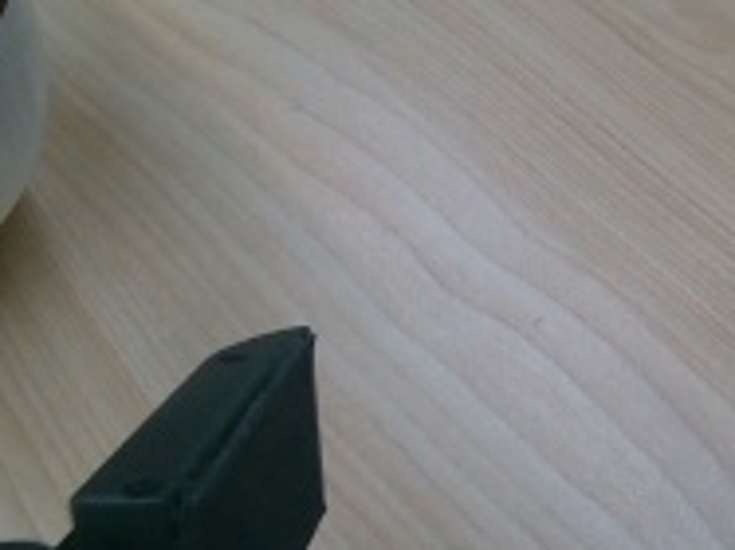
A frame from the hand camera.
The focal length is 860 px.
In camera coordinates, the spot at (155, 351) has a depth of 19.9cm.
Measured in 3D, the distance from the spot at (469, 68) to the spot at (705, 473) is 13.5cm.
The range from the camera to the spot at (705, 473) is 17.7cm.
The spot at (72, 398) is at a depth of 19.3cm.
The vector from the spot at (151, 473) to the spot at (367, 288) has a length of 13.8cm.
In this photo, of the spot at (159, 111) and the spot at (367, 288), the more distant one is the spot at (159, 111).
